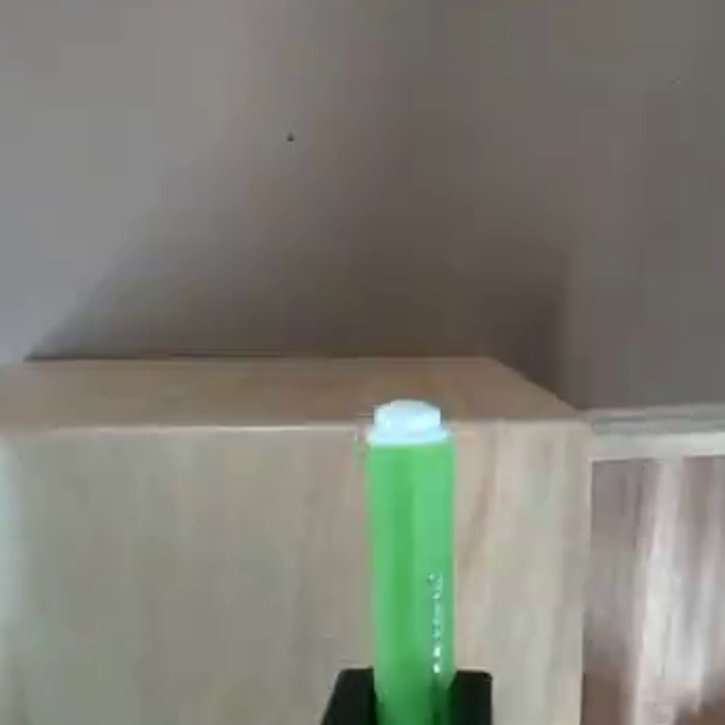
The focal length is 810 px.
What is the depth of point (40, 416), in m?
0.262
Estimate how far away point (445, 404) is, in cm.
28.4
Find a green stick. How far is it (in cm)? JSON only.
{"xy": [412, 628], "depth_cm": 14.6}
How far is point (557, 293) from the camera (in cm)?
44.4
